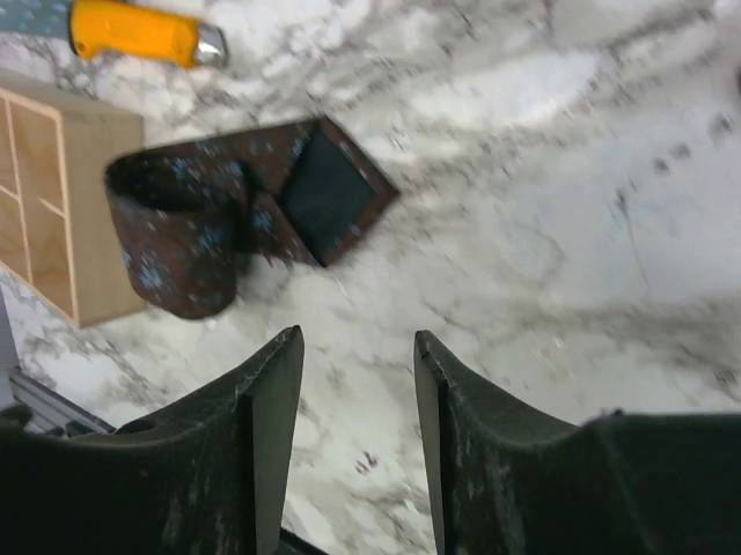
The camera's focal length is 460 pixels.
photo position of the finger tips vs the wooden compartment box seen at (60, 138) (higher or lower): lower
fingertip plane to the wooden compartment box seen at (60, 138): 6.8 in
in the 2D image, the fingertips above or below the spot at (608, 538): above
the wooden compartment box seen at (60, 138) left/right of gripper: left
